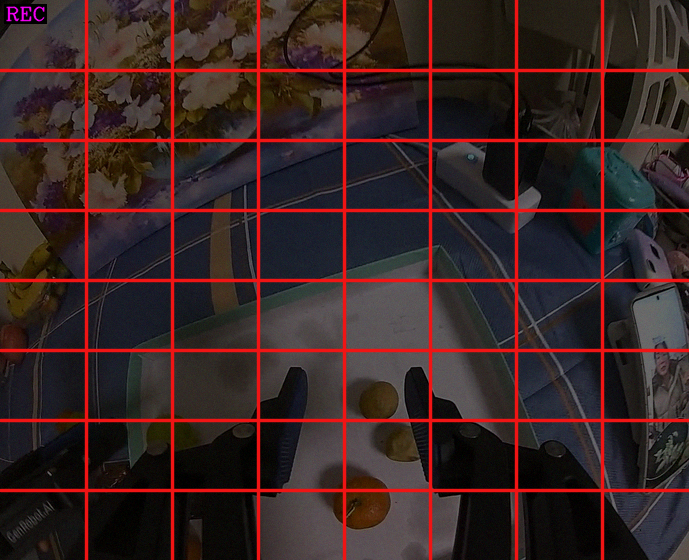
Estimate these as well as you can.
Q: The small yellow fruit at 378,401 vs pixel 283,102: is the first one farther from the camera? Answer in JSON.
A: {"result": false}
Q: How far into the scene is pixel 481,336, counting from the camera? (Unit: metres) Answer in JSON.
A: {"result_m": 0.181}
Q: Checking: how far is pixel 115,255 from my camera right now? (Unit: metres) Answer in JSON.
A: {"result_m": 0.345}
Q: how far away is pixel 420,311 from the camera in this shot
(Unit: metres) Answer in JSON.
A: {"result_m": 0.217}
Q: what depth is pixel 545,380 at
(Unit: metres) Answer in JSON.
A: {"result_m": 0.169}
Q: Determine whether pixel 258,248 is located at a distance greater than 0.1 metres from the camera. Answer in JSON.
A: {"result": true}
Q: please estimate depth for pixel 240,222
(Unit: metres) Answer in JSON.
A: {"result_m": 0.309}
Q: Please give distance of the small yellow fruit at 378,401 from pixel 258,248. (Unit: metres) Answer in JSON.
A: {"result_m": 0.184}
